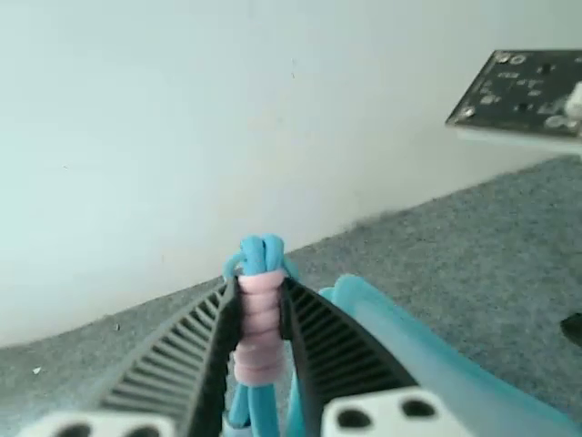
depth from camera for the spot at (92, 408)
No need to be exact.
8 cm from the camera.
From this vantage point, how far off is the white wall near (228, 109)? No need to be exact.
Approximately 37 cm.
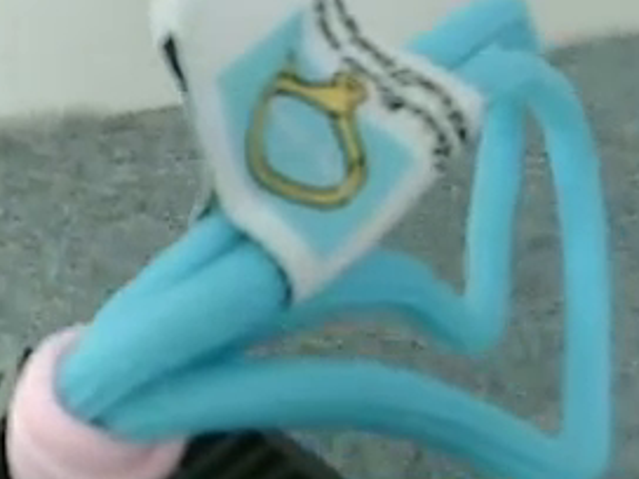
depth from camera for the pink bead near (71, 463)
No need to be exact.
10 cm from the camera.
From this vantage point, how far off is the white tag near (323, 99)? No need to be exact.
Approximately 10 cm.
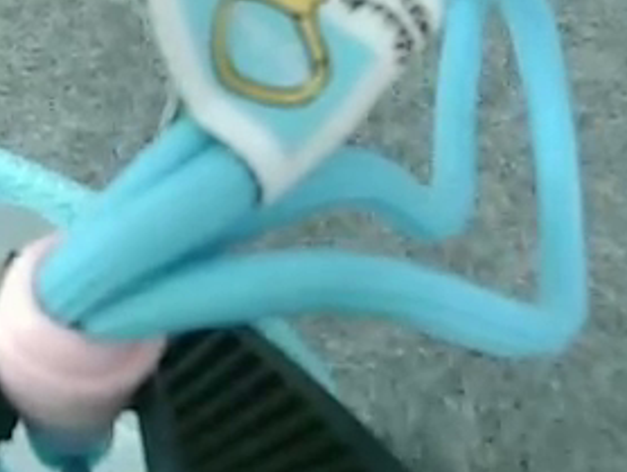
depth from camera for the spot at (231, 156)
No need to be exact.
9 cm from the camera.
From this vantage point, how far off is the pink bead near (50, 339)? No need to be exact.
Approximately 10 cm.
